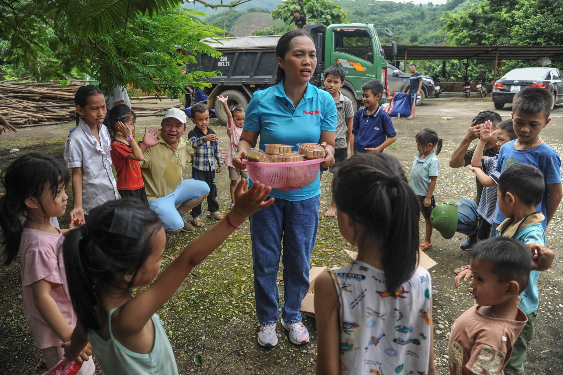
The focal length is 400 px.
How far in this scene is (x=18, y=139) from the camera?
408 inches

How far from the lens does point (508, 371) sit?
2061 mm

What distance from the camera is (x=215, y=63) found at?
1208cm

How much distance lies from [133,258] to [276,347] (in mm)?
1641

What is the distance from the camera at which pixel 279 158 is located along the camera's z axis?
2154mm

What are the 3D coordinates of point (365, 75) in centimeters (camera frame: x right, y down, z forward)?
(251, -334, 1195)

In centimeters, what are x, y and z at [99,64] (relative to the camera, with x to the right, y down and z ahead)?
(-147, -99, 322)

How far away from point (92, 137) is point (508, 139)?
3.40 metres

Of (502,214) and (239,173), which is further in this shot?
(239,173)

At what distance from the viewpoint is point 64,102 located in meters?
14.6

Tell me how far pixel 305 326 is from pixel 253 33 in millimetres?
30469

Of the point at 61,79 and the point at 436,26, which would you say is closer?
the point at 61,79

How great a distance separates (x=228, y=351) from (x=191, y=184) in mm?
2122

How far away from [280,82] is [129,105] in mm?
3680

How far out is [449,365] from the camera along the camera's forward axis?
1895 millimetres

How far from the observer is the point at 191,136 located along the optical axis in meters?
4.79

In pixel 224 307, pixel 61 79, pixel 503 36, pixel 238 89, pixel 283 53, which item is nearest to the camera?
pixel 283 53

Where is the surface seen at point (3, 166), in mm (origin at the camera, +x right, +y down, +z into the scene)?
(-4970, -374, 7160)

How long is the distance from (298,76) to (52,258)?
1.63 meters

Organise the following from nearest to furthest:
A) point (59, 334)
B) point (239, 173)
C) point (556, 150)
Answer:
point (59, 334) → point (239, 173) → point (556, 150)

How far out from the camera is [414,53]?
19.0m

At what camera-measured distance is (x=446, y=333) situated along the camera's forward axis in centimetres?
278

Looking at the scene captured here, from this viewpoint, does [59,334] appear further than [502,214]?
No
